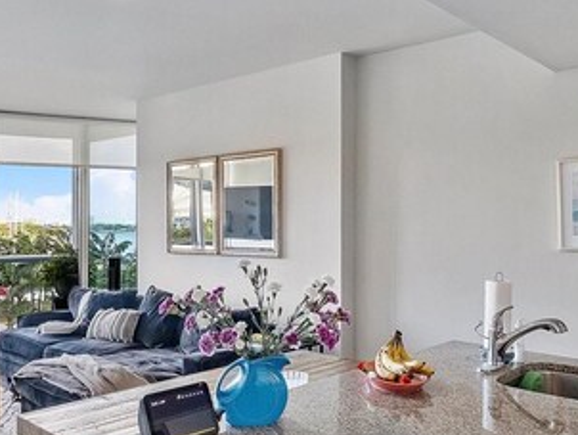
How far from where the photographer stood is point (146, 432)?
4.43ft

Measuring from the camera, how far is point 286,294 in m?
4.52

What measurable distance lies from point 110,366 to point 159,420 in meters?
2.24

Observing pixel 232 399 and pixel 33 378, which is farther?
pixel 33 378

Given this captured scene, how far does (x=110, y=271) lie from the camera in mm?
6789

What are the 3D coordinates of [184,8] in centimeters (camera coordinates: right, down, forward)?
(-57, -113, 342)

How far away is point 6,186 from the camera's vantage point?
6.38m

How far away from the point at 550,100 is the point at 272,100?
1.98 meters

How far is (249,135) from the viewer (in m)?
4.83

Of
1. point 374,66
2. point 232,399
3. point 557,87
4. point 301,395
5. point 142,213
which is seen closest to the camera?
point 232,399

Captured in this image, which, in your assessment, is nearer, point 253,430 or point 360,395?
point 253,430

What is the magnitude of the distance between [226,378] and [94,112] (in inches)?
217

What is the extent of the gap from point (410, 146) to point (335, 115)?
1.84ft

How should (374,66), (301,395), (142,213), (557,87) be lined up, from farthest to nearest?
(142,213) → (374,66) → (557,87) → (301,395)

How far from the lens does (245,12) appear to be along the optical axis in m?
3.47

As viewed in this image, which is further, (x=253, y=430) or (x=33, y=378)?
(x=33, y=378)

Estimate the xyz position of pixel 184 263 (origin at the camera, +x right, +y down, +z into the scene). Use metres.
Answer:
(-0.91, 0.40, 5.33)

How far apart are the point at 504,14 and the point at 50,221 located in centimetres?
548

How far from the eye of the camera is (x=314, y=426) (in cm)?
155

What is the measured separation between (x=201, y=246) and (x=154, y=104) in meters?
1.49

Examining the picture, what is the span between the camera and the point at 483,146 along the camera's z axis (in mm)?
3716

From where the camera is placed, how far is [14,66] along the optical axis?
4575 mm

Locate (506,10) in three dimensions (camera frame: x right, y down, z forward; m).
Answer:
(0.83, -0.79, 2.46)
